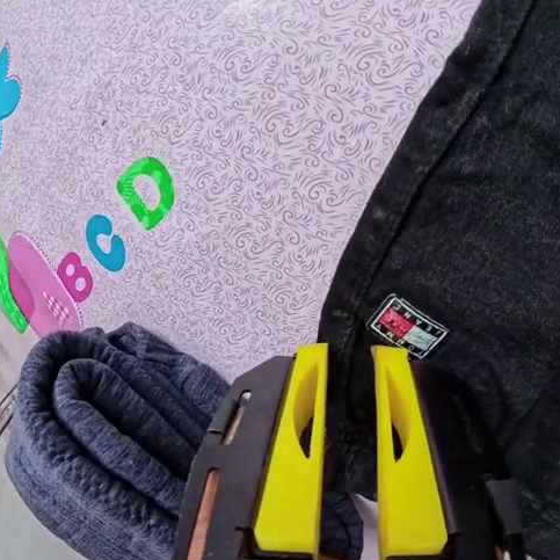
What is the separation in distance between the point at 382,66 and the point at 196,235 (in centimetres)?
12.8

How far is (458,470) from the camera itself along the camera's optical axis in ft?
0.197

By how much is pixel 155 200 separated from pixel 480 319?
18.9 cm

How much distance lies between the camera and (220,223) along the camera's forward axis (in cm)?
17.8

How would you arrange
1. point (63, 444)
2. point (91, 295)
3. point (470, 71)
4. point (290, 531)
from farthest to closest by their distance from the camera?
point (91, 295)
point (63, 444)
point (470, 71)
point (290, 531)

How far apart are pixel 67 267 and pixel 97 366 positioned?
126mm

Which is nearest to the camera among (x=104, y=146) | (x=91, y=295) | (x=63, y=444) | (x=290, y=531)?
(x=290, y=531)

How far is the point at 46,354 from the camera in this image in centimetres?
14.9

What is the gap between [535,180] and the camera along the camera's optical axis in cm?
10.5

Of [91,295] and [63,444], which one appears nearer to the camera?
[63,444]

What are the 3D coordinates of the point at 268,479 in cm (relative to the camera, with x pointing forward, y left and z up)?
(6.7, 0.4, -4.6)

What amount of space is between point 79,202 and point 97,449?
0.544 feet

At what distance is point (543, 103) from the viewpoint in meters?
0.093

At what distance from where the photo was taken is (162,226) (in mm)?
194

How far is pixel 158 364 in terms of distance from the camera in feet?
0.719

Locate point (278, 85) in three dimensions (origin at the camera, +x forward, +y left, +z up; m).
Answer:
(0.140, 0.004, 0.090)

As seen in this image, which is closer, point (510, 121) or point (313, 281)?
point (510, 121)

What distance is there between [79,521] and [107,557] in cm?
6.1

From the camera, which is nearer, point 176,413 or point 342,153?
point 342,153

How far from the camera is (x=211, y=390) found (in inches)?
8.26

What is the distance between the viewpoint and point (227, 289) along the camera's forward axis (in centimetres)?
19.5

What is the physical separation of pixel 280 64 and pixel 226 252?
0.100m

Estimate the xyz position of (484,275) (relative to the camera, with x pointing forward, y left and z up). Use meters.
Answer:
(0.129, -0.091, 0.006)
